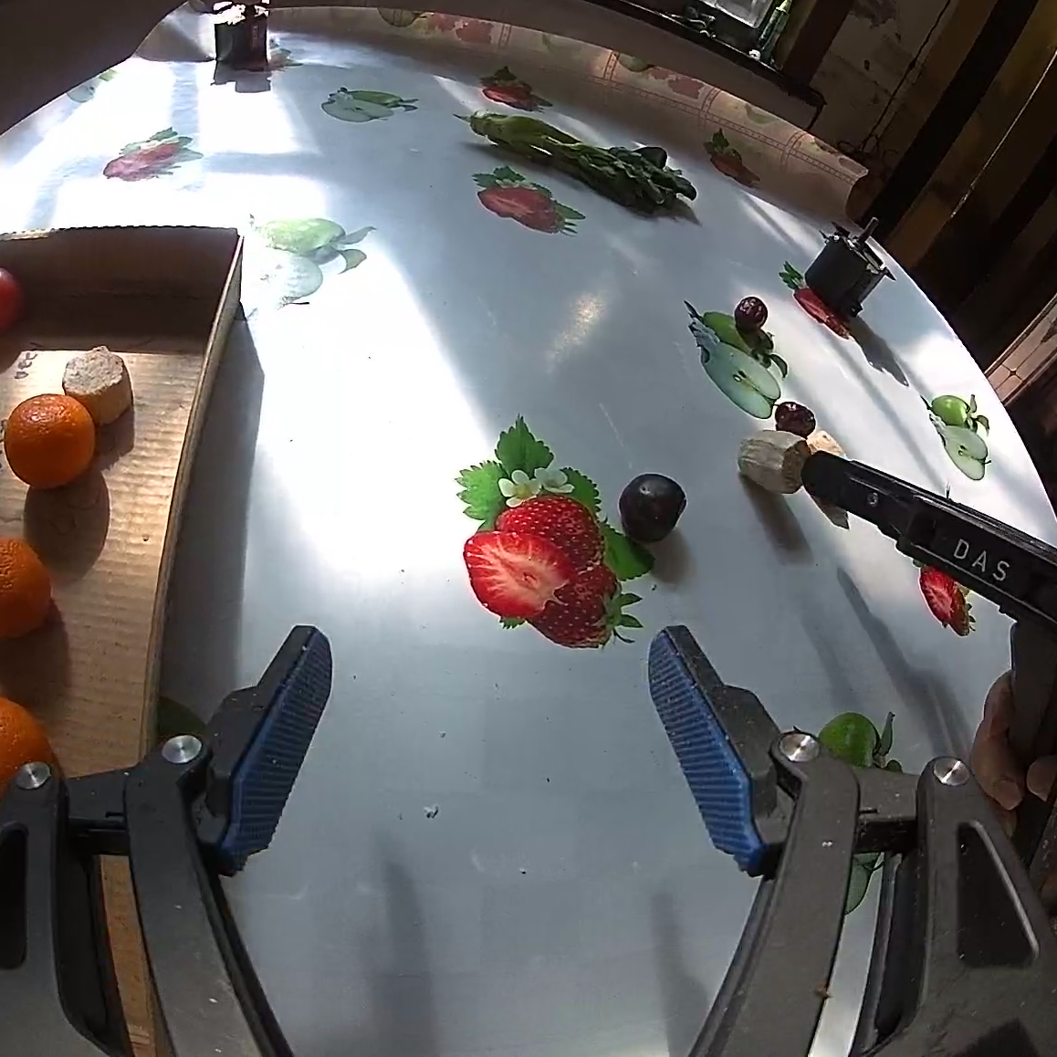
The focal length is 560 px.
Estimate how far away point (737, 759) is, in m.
0.072
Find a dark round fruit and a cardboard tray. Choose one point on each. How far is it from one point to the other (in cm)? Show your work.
Dark round fruit: pixel (654, 498), depth ≈ 20.6 cm
Cardboard tray: pixel (130, 292), depth ≈ 20.9 cm
Difference in the image plane ≈ 24.6 cm
Depth difference = 20.9 - 20.6 = 0.3 cm
Straight-line distance = sqrt(difference in the image plane^2 + depth difference^2) = sqrt(24.6^2 + 0.3^2) = 24.6 cm
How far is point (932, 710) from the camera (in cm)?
20.7
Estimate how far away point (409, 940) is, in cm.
11.9
